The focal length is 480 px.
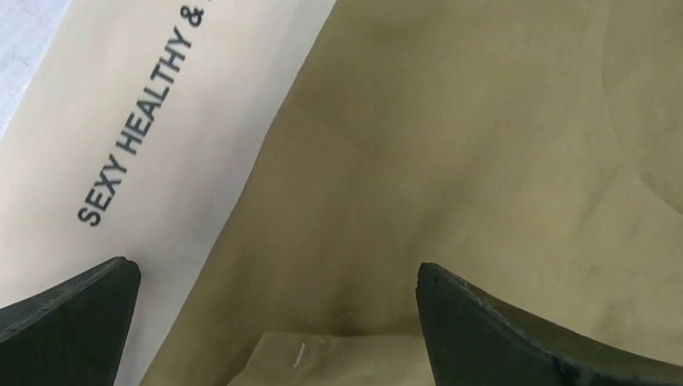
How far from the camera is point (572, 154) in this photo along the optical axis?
0.596ft

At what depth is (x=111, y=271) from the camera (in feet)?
0.403

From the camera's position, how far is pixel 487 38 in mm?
168

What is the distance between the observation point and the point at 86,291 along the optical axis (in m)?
0.107

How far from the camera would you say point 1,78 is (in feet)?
0.429

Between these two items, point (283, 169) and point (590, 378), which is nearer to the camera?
point (590, 378)

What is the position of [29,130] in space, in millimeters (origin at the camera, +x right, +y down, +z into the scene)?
(-93, -19, 134)

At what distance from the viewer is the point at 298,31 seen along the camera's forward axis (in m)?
0.152

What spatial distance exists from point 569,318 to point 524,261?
33mm

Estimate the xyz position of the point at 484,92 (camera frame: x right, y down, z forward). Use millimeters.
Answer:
(48, -34, 169)

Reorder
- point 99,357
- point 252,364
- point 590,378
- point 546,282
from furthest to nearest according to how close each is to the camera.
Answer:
1. point 546,282
2. point 252,364
3. point 99,357
4. point 590,378

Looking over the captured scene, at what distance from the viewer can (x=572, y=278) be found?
0.187 metres

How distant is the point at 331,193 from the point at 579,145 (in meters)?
0.094

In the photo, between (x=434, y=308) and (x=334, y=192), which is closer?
(x=434, y=308)

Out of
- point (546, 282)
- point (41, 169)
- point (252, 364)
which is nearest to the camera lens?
point (41, 169)

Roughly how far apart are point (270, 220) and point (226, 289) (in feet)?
0.091

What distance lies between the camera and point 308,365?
0.534ft

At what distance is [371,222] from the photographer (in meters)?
0.163

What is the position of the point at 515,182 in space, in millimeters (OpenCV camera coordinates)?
(60, -3, 175)

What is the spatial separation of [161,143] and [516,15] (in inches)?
4.95

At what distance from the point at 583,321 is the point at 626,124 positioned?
76 millimetres

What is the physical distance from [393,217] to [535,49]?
7.6 cm
